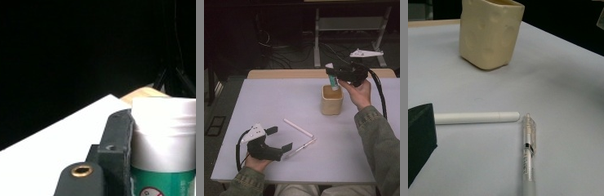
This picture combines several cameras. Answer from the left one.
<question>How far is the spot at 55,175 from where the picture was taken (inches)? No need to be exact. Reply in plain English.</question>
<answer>Maybe 16 inches.</answer>
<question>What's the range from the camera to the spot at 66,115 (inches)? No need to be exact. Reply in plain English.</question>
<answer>Its depth is about 51 inches.</answer>
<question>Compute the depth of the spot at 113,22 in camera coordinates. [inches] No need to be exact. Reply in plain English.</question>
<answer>That's 50 inches.</answer>
